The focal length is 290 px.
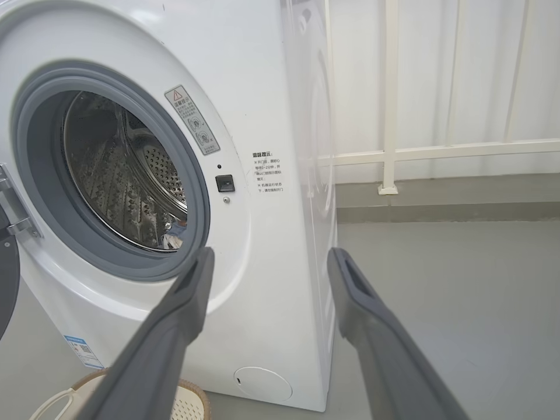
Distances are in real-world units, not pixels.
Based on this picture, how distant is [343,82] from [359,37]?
130 millimetres

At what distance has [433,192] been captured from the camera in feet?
3.369

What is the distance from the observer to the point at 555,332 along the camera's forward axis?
22.41 inches

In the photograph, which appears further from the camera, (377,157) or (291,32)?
(377,157)

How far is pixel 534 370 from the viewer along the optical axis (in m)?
0.511

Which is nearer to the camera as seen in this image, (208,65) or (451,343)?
(208,65)

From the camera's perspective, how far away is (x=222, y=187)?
338 millimetres

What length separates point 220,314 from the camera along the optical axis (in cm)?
41.5

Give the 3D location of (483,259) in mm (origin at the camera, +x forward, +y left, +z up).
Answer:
(789, -542, -133)

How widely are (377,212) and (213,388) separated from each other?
738 millimetres

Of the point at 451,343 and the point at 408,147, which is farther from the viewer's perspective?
the point at 408,147

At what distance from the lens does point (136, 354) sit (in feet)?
0.202

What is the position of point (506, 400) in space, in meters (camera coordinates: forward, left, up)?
(0.476, -0.373, -0.314)

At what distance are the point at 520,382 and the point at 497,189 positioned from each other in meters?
0.679

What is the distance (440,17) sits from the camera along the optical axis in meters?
0.813

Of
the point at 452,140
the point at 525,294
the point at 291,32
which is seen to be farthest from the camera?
the point at 452,140

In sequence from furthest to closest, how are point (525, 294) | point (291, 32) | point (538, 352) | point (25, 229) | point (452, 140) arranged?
point (452, 140) → point (525, 294) → point (538, 352) → point (25, 229) → point (291, 32)

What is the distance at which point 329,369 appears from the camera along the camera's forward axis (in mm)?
498

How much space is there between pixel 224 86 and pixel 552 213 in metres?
1.078

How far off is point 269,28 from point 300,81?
0.208ft

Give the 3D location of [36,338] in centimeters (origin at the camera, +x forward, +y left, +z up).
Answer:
(74.4, 68.6, -36.3)

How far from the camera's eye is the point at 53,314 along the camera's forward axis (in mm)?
544

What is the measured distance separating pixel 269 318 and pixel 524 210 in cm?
92.6
